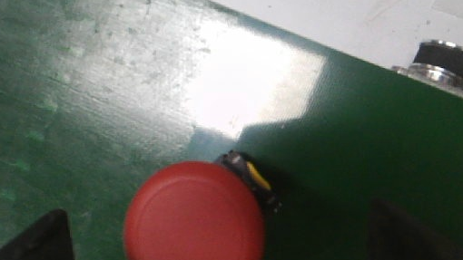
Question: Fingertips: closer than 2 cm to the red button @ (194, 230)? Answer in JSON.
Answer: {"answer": true}

